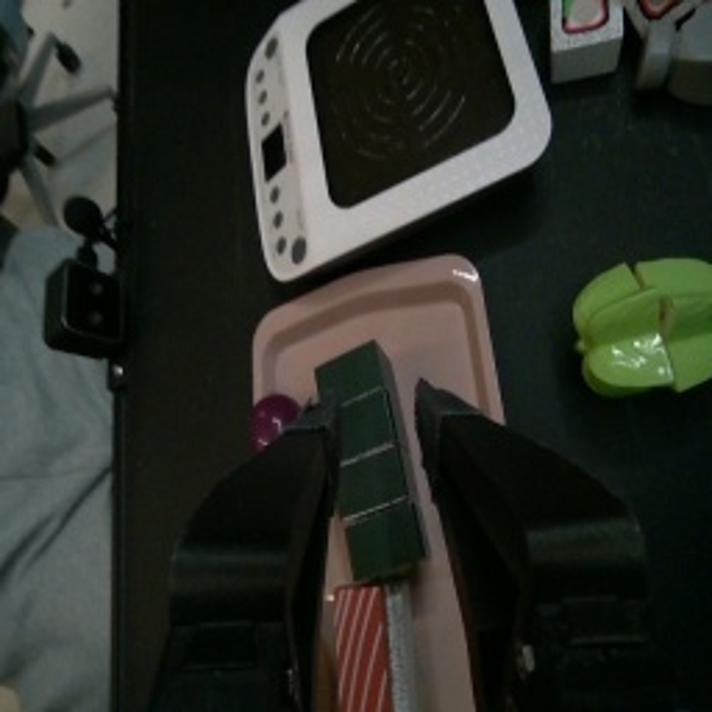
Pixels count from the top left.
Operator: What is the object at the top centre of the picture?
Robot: It is a white toy cooktop with a dark square top and a row of buttons.
Operator: What's the camera's distance to the pink tray at (446, 315)? Report lengths in inches.
Robot: About 10 inches.
Operator: the depth at the spot at pixel (173, 246)? Report lengths in inches.
Robot: About 14 inches.
Operator: Given the spot at pixel (146, 276) and the spot at pixel (680, 529), return the one farther from the camera.
Robot: The spot at pixel (146, 276).
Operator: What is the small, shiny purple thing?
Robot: It is a round purple object that looks like a ball, partly hidden by the gripper.
Operator: What's the camera's distance to the spot at pixel (143, 137)? Report lengths in inches.
Robot: About 16 inches.
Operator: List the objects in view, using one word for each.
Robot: cooktop, tray, block, ball, starfruit, camera, chair, gripper, fabric
